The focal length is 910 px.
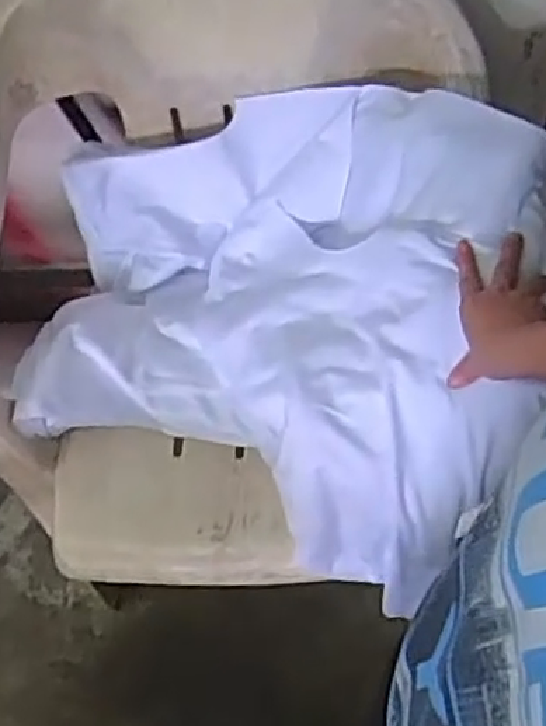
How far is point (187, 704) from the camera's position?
1150 mm

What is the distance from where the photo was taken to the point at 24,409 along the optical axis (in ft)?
3.141

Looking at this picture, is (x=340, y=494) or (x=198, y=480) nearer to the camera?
(x=340, y=494)

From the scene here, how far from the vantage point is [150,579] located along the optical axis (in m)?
0.986

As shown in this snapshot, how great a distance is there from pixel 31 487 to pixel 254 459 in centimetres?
25.6

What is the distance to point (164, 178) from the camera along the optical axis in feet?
3.294

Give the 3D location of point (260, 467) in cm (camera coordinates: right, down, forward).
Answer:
(-1.3, 11.3, 99.3)

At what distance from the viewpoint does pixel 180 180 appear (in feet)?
3.291

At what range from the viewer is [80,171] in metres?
1.019

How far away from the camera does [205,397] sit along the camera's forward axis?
96.7cm

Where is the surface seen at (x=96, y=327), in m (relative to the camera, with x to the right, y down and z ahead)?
(-0.191, -0.040, 1.003)

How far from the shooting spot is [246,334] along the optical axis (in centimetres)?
94.6

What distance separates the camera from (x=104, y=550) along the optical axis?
985 mm

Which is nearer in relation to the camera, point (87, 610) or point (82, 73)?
point (82, 73)

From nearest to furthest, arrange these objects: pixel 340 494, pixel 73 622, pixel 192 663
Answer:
pixel 340 494 → pixel 192 663 → pixel 73 622

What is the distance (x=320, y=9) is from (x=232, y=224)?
25.4cm

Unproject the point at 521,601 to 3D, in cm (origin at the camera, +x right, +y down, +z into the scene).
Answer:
(8.7, 8.3, 31.5)

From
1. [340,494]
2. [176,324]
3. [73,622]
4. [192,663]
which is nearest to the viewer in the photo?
[340,494]

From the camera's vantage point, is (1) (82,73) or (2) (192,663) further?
(2) (192,663)

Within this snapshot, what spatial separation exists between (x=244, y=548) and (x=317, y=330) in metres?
0.248

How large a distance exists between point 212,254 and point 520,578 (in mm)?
752

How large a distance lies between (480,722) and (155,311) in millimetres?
735

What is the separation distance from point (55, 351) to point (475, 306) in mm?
473
